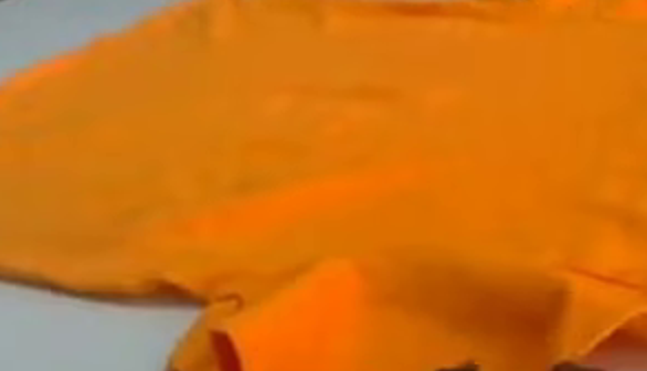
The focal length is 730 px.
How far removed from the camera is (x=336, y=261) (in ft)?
0.944

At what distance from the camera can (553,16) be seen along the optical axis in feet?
1.779

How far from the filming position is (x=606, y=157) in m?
0.345

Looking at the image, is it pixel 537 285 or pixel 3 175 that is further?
pixel 3 175

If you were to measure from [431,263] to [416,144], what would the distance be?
0.406 ft

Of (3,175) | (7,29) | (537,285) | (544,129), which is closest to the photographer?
(537,285)

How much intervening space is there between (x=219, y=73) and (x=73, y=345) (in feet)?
0.945

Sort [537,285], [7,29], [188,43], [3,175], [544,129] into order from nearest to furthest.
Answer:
[537,285]
[544,129]
[3,175]
[188,43]
[7,29]

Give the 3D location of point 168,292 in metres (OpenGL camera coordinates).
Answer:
(-0.060, -0.044, -0.315)

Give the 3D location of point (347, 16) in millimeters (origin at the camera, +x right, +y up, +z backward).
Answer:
(23, 140, -623)

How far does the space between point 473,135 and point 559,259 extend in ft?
0.422

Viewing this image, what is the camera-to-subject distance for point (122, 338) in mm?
294

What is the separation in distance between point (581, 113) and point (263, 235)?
0.616 ft

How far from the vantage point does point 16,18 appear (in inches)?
31.29

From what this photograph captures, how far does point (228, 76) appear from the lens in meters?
0.540

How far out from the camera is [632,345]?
0.764ft

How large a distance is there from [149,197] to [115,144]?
0.275 ft

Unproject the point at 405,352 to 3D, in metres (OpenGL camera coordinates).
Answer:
(0.030, -0.061, -0.268)

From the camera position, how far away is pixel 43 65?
1.996 feet

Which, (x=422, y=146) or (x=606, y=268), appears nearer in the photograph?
(x=606, y=268)

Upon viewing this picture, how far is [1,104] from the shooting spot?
551 mm

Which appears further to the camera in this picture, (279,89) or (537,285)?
(279,89)

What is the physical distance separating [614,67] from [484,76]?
83 mm
